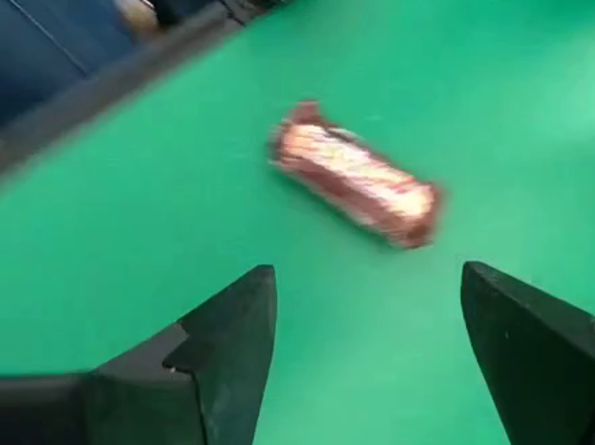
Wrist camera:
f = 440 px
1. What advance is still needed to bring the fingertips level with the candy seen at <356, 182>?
11.8 centimeters in the pointing direction.
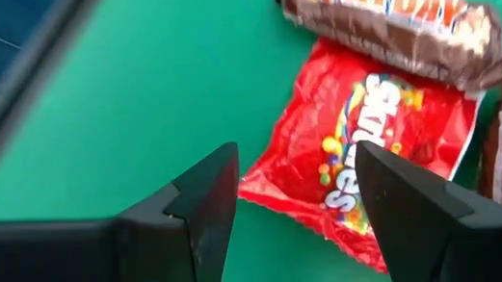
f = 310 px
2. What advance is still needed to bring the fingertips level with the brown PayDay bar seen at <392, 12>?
3.5 centimeters in the pointing direction.
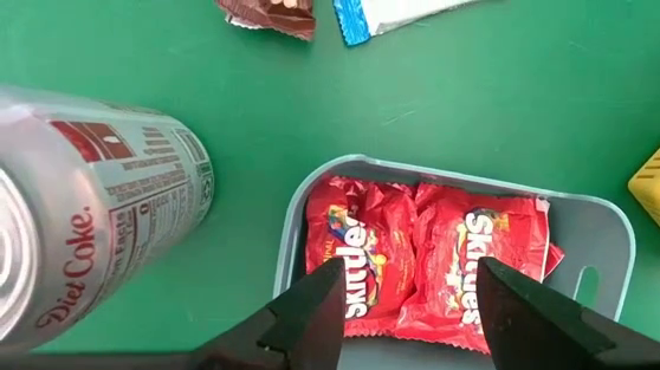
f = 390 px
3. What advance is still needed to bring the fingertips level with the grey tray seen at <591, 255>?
7.5 centimeters in the pointing direction.
